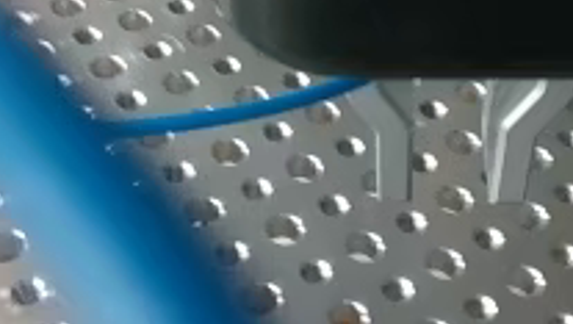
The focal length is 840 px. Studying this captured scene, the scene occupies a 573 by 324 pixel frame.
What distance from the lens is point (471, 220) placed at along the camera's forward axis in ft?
0.689

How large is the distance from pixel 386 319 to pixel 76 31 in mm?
122

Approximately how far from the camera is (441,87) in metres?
0.237

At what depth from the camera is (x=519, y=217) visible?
0.698 feet

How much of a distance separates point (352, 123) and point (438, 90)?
28 mm

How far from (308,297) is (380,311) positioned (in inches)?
0.66

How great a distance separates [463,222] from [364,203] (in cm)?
2.6

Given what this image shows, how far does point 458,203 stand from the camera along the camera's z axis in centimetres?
21.4

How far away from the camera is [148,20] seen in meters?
0.252

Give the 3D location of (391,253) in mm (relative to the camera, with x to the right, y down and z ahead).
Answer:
(25, 22, 204)

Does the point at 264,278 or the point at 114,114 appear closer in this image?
the point at 264,278

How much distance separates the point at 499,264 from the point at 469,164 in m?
0.031

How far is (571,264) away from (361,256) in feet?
0.173

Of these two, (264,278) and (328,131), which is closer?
(264,278)

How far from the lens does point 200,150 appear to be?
8.67 inches

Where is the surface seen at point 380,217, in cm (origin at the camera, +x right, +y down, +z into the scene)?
(2.3, 1.4, 21.0)

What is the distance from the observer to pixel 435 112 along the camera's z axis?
0.766 ft

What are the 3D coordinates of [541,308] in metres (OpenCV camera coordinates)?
(0.060, 0.035, 0.196)

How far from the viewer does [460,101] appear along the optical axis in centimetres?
23.5

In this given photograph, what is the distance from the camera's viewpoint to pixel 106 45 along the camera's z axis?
24.2 centimetres
